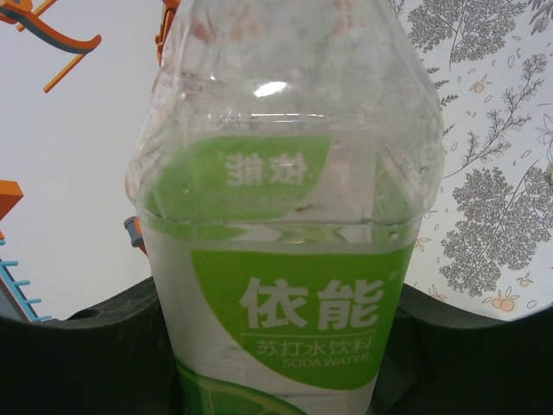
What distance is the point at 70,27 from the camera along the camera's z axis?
0.493 m

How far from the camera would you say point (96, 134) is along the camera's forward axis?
560 millimetres

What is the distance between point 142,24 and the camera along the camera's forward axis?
1.844 feet

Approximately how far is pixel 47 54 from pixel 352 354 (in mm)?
590

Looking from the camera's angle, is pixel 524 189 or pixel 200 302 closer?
pixel 200 302

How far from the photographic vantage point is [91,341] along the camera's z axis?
0.172ft

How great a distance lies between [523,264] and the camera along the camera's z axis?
0.965ft

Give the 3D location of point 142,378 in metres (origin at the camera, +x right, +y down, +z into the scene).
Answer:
(-0.027, 0.035, 0.070)

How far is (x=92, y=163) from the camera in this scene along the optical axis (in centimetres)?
57.0

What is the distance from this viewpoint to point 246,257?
0.064 m

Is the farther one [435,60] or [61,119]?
[61,119]

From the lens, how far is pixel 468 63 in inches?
13.06

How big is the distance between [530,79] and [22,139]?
0.627m

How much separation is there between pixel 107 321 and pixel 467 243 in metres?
0.339

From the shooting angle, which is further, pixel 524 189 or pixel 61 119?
pixel 61 119

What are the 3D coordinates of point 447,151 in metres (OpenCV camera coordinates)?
(0.176, -0.057, 0.340)

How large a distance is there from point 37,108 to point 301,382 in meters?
0.577

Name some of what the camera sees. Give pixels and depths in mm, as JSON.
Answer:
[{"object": "green label", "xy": [286, 295], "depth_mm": 67}]
